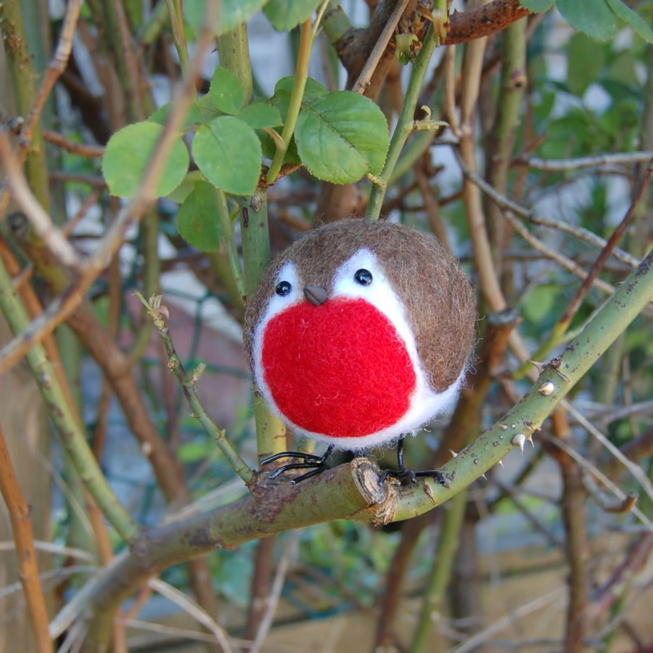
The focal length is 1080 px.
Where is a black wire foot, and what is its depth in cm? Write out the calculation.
Location: (305, 464)
Endpoints: (261, 464), (328, 458)
Apparent size = √((328 - 261)² + (464 - 458)²) = 67 px
Physical size ≈ 2.5 cm
Depth = focal length · physical size / apparent size = 1080 · 2.5 / 67 = 40.3 cm
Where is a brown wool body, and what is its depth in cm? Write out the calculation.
Location: (409, 280)
Endpoints: (287, 249), (474, 319)
Apparent size = √((474 - 287)² + (319 - 249)²) = 200 px
Physical size ≈ 6.9 cm
Depth = focal length · physical size / apparent size = 1080 · 6.9 / 200 = 37.3 cm
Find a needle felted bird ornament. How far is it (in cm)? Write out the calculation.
Location: (360, 337)
Endpoints: (277, 474), (419, 232)
Apparent size = √((419 - 277)² + (474 - 232)²) = 281 px
Physical size ≈ 9.5 cm
Depth = focal length · physical size / apparent size = 1080 · 9.5 / 281 = 36.5 cm
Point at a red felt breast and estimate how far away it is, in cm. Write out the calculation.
Location: (337, 367)
Endpoints: (265, 331), (408, 403)
Apparent size = √((408 - 265)² + (403 - 331)²) = 160 px
Physical size ≈ 5.4 cm
Depth = focal length · physical size / apparent size = 1080 · 5.4 / 160 = 36.5 cm
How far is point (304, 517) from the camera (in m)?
0.37
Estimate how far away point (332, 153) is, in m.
0.35
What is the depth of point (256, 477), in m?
0.40
